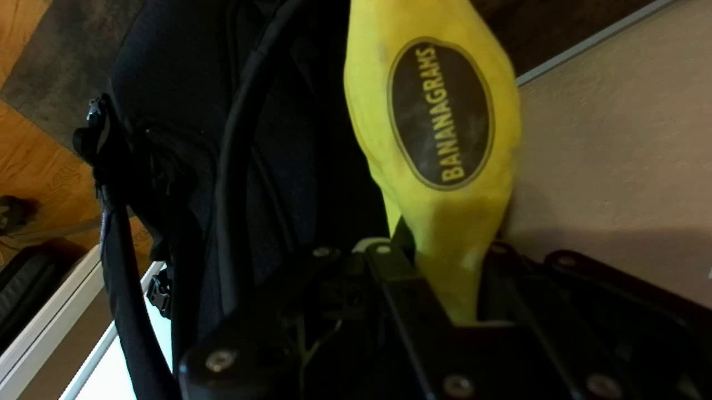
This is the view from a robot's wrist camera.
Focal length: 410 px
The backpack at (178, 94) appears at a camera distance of 38.0 cm.
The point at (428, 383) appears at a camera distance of 7.1 cm.
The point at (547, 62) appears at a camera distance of 39.5 cm.
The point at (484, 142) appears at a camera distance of 12.0 cm.
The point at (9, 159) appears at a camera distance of 186.7 cm.
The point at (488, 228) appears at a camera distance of 12.7 cm.
